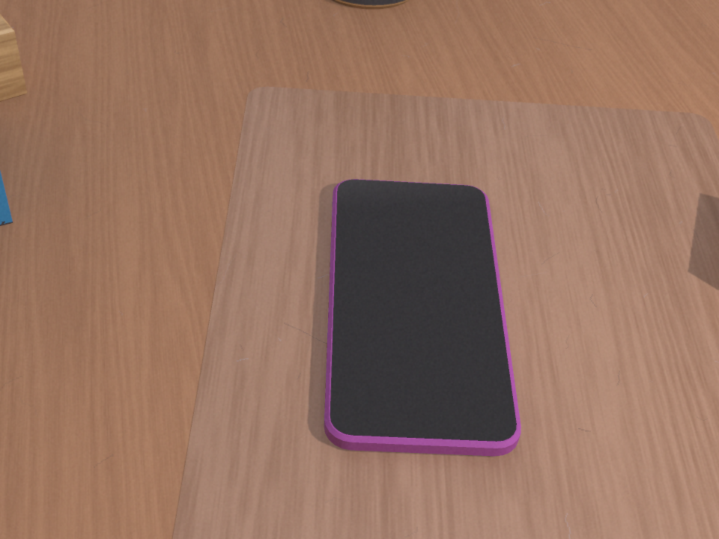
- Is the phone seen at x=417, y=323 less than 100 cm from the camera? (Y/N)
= Y
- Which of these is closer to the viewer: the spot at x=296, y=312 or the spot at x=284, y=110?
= spot at x=296, y=312
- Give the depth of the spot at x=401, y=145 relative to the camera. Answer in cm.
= 50.4
